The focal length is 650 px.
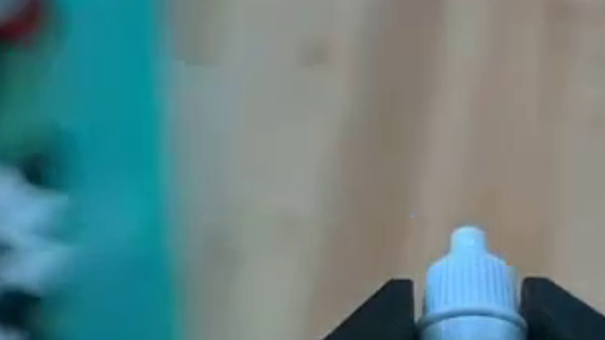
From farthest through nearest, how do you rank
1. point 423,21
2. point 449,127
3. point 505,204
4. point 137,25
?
point 137,25
point 423,21
point 449,127
point 505,204

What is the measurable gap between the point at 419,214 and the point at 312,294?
0.147ft

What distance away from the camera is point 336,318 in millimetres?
213

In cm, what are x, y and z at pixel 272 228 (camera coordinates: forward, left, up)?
(23.8, 1.0, -2.1)

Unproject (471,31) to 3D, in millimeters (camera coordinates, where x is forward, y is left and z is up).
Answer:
(239, -63, 52)

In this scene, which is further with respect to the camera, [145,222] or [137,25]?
[137,25]

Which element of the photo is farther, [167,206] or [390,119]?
[167,206]

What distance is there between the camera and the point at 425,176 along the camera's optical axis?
0.726 ft

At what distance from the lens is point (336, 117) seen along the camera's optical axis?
24.8 centimetres

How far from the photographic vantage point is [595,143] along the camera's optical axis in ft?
0.65

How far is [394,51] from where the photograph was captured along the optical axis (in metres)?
0.25

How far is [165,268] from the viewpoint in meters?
0.25

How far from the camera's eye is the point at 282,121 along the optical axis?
0.26 meters

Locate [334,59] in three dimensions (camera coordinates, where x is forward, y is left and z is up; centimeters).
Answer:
(26.1, -1.4, 4.3)

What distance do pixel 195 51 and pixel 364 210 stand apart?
0.12 meters

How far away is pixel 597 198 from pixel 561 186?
1.2 cm

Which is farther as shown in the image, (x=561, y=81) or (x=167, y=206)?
(x=167, y=206)

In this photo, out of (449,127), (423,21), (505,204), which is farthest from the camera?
(423,21)

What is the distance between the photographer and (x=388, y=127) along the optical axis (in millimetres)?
236

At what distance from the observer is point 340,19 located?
0.881ft

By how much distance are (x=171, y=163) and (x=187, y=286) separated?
0.05 meters

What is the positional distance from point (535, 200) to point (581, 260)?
0.03 m

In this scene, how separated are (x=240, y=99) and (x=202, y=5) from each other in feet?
0.20
